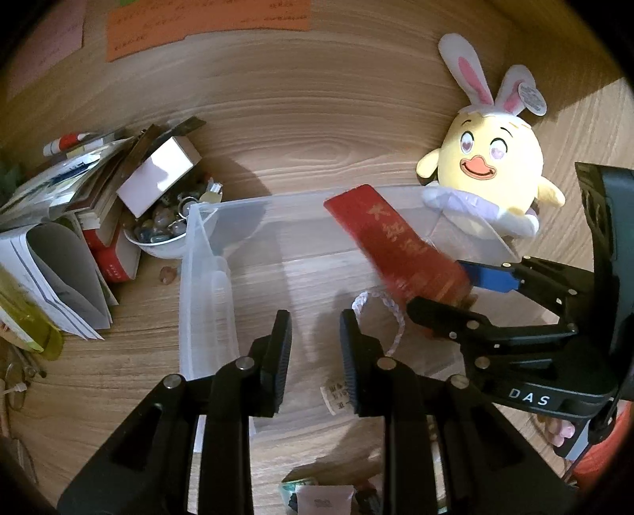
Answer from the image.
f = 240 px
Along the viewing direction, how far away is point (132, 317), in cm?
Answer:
17.8 centimeters
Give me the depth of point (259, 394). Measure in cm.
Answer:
7.1 centimeters
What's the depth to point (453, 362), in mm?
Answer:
177 millimeters
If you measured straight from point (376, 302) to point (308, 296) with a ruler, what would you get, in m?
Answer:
0.062 meters
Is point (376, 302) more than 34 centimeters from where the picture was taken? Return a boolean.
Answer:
false
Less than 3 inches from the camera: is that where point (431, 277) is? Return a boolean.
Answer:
false
